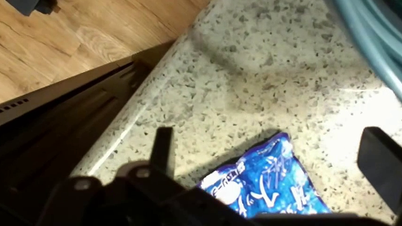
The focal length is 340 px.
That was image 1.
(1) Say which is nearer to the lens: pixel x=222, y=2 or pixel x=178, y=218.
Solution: pixel x=178, y=218
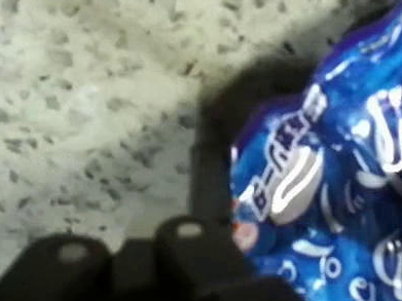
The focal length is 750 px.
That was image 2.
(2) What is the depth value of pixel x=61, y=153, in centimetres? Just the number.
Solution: 17.4
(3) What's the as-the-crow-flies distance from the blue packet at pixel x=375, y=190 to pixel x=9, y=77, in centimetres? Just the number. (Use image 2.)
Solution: 8.4
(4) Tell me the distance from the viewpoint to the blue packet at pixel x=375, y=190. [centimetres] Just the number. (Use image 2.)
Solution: 15.5
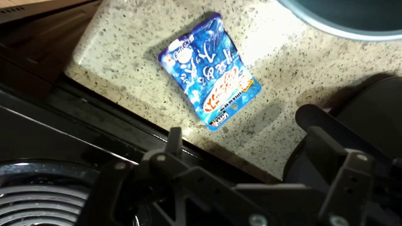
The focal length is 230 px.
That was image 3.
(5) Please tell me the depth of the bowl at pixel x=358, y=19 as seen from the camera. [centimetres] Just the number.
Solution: 22.5
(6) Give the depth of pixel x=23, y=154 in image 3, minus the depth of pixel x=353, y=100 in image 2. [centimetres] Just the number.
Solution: 5.8
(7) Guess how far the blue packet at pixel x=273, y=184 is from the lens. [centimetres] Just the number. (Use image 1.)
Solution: 23.4
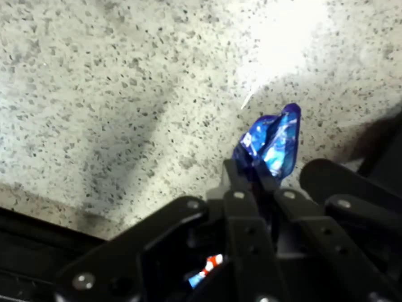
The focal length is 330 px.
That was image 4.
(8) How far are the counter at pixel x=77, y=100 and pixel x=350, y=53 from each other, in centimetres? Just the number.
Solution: 22.0
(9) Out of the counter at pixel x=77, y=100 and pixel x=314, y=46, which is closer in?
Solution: counter at pixel x=77, y=100
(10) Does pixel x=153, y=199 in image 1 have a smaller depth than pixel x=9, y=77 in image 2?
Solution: Yes
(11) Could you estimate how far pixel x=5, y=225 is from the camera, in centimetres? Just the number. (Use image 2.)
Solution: 17.9
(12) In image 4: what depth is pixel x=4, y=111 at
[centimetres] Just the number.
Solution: 22.0
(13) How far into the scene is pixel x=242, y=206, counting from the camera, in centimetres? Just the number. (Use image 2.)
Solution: 15.6
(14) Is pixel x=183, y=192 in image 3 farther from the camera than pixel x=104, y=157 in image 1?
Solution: No
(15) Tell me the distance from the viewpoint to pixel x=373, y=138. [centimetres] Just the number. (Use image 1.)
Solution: 14.6
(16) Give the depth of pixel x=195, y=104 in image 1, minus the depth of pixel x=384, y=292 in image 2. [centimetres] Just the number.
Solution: 7.4
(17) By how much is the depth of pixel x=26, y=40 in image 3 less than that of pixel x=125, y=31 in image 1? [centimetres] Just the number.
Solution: 79.2
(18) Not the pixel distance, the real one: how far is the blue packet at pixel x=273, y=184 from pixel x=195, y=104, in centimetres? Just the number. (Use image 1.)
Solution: 7.6
